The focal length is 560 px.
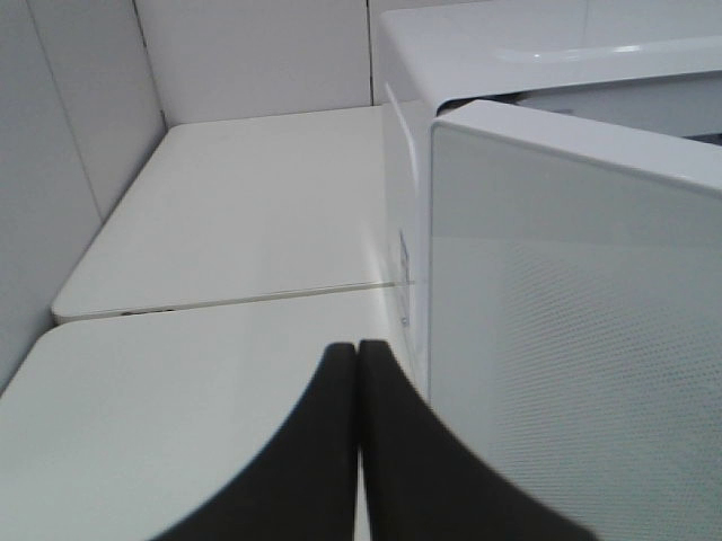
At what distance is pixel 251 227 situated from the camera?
70.4cm

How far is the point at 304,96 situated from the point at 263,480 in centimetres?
94.6

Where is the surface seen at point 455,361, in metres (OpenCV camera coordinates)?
(0.053, 0.064, 0.309)

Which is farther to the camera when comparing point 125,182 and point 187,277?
point 125,182

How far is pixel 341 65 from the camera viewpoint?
0.94m

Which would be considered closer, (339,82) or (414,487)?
(414,487)

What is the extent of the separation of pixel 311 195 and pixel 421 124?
19.89 inches

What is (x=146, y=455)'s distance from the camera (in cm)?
43.1

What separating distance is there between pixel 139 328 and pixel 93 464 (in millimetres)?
158

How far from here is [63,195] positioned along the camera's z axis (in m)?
0.63

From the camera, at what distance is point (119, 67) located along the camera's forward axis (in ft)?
2.65

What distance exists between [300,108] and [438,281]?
2.487 ft

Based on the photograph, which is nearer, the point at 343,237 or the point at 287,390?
the point at 287,390

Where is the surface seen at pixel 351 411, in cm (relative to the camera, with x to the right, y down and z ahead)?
(-0.1, 2.8, 9.3)

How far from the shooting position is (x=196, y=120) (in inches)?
38.75

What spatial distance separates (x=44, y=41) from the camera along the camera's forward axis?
60.7 cm

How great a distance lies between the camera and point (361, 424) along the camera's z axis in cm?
9.8
